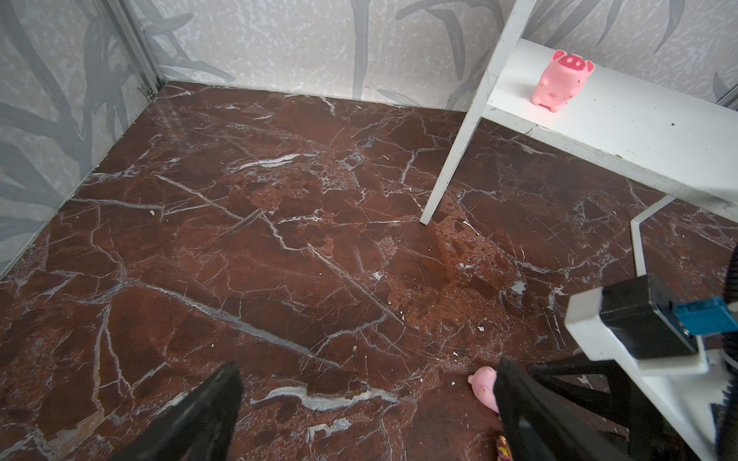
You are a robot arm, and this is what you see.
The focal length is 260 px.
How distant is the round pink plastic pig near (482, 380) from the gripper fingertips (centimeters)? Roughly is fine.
approx 19cm
